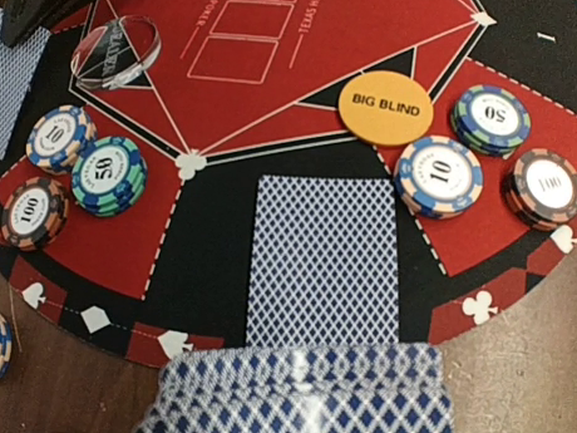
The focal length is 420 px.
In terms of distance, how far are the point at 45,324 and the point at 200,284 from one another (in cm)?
8.5

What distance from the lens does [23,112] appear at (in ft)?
0.784

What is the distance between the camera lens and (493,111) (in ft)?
0.635

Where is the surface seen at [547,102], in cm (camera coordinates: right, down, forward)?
(14.8, -6.9, 20.6)

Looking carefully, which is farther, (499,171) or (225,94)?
(225,94)

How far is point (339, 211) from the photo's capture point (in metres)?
0.187

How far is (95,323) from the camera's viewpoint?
0.582 ft

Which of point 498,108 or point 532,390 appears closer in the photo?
point 532,390

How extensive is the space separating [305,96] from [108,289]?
5.45 inches

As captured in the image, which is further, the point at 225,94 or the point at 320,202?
the point at 225,94

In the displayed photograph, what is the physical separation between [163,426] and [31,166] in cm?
21.5

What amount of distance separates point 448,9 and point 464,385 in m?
0.227

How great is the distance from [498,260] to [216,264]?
0.127 meters

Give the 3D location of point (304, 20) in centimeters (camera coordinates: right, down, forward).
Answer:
(0.8, -12.2, 24.4)

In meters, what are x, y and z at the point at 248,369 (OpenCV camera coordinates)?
(-0.007, 0.027, 0.071)

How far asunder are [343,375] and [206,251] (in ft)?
0.410

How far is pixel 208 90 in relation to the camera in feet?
0.740

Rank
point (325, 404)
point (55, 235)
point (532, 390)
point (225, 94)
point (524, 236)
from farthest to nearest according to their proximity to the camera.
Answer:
point (225, 94) > point (55, 235) > point (524, 236) > point (532, 390) > point (325, 404)

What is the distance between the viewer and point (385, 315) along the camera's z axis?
0.165 metres

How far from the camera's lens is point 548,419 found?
0.143m

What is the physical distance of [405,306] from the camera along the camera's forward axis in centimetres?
16.9

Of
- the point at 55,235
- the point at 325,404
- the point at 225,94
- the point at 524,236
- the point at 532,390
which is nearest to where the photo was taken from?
the point at 325,404

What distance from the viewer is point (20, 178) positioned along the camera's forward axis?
0.217 metres
